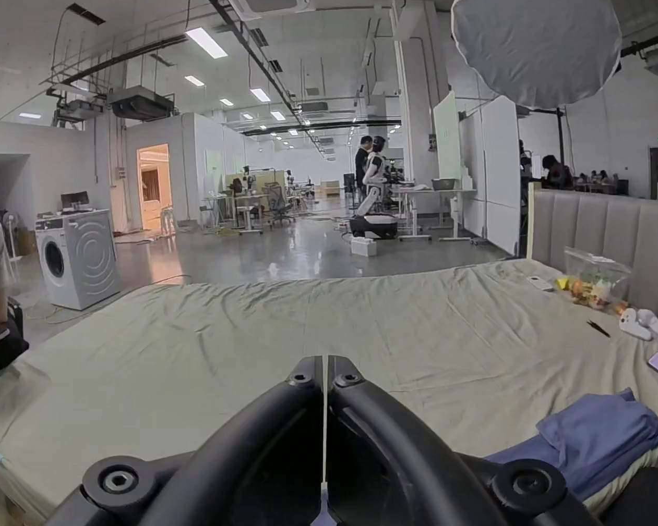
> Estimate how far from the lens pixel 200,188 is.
6.51 metres
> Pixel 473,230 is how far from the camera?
3.98 metres
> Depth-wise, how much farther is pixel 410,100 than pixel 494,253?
2.27 metres
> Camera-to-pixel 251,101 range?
6.97 metres
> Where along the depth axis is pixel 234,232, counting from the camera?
5.77 metres
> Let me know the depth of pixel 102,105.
5.22 metres
